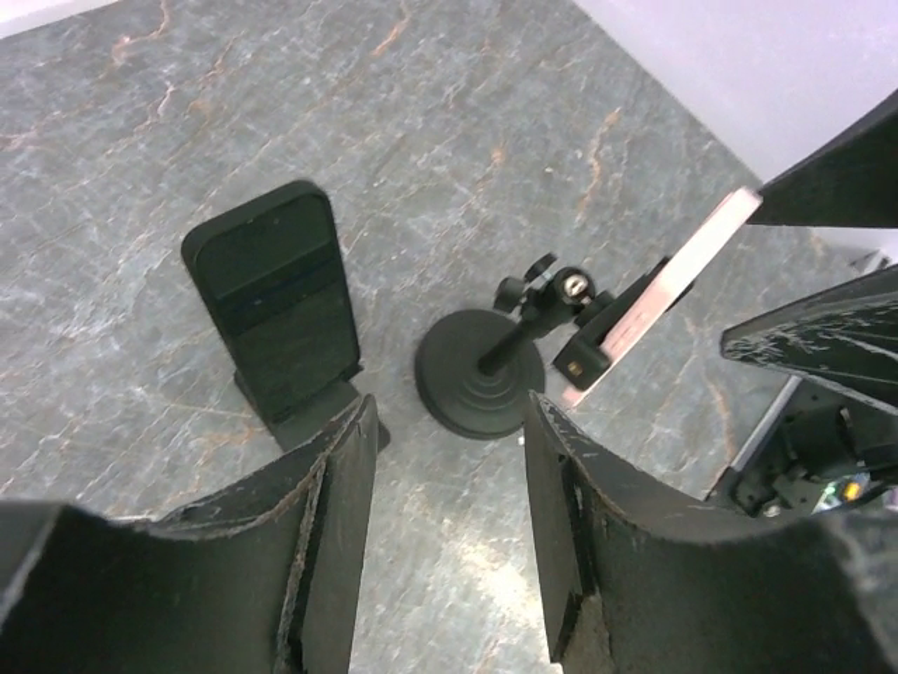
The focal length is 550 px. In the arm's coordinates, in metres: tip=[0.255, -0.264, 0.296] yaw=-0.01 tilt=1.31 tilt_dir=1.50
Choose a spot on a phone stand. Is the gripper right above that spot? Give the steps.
Phone stand: pixel (263, 263)
Going straight down, the gripper lands at: (364, 521)
Offset right in the image: about -0.070 m
Offset up in the image: about 0.099 m
Image right, in the arm's axes = (cos(yaw), sin(yaw)) = (cos(-0.01), sin(-0.01)) = (1.000, -0.010)
Image up, in the arm's axes = (-sin(yaw), cos(yaw)) = (0.010, 1.000)
Move = offset right * image right + offset up * image up = -0.070 * (1.000, -0.010) + 0.099 * (0.010, 1.000) = (-0.069, 0.100) m
Target = tip + move = (0.255, -0.264) + (-0.069, 0.100) = (0.186, -0.164) m
Length of the move = sqrt((-0.069)^2 + 0.100^2) = 0.121 m
Lined up (within 0.02 m)? 0.121 >= 0.02, so no
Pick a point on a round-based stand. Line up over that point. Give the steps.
Round-based stand: pixel (481, 406)
Going straight down, the gripper lands at: (364, 521)
Offset right in the image: about 0.087 m
Offset up in the image: about 0.088 m
Image right, in the arm's axes = (cos(yaw), sin(yaw)) = (cos(-0.01), sin(-0.01)) = (1.000, -0.010)
Image up, in the arm's axes = (-sin(yaw), cos(yaw)) = (0.010, 1.000)
Move = offset right * image right + offset up * image up = 0.087 * (1.000, -0.010) + 0.088 * (0.010, 1.000) = (0.088, 0.087) m
Target = tip + move = (0.255, -0.264) + (0.088, 0.087) = (0.343, -0.177) m
Length of the move = sqrt(0.088^2 + 0.087^2) = 0.124 m
Already lined up (within 0.02 m)? 0.124 >= 0.02, so no
